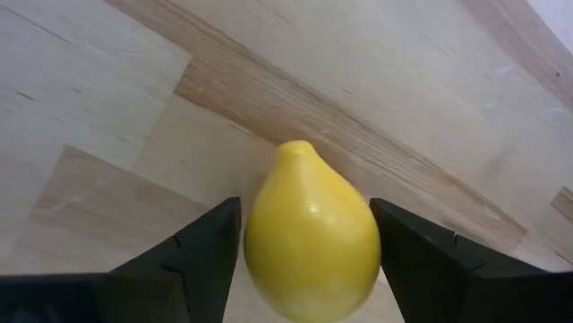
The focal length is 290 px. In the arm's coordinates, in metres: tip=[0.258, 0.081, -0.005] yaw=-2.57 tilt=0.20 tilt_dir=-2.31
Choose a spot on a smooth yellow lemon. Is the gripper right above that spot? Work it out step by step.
Smooth yellow lemon: pixel (312, 235)
Where the gripper would land: (312, 210)
Gap right in the image ≈ -0.009 m
Gap up in the image ≈ 0.008 m, ignoring height (the point only appears below the landing spot because of the viewpoint)
Image right, in the arm's axes = (cos(yaw), sin(yaw)) = (cos(-2.57), sin(-2.57)) = (-0.841, -0.541)
Image up, in the arm's axes = (-sin(yaw), cos(yaw)) = (0.541, -0.841)
Move = gap right · image right + gap up · image up = -0.009 · (-0.841, -0.541) + 0.008 · (0.541, -0.841) = (0.012, -0.002) m
Target = tip + move = (0.258, 0.081) + (0.012, -0.002) = (0.270, 0.079) m
Distance to move = √(0.012² + (-0.002)²) = 0.012 m
Lined up (within 0.02 m)? 0.012 < 0.02, so yes
